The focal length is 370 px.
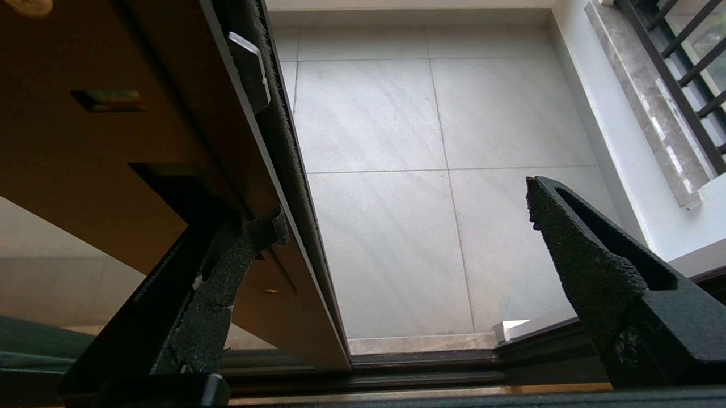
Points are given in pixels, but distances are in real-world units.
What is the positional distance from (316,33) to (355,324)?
4.365 ft

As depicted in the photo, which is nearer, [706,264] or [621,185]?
[706,264]

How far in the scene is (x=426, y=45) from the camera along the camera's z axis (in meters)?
1.705

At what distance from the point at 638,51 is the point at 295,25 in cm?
143.2

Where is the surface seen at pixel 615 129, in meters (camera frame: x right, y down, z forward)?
(0.961, -0.296, 1.371)

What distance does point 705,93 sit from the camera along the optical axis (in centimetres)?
114.3

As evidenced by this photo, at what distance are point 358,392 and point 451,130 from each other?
41.25 inches

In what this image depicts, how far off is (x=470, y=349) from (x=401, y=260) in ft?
1.172

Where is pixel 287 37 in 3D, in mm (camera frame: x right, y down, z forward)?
(-358, -798, 1701)

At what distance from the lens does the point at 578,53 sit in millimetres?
1574

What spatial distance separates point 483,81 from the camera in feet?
5.356

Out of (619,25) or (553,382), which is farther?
(619,25)

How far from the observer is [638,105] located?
1.231 metres

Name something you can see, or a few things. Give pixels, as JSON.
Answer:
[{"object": "glass balcony door", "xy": [170, 141]}]

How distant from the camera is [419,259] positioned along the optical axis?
50.12 inches

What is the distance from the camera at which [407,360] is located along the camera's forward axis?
3.639 feet

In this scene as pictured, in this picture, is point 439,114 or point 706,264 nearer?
point 706,264

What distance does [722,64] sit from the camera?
1.098 m
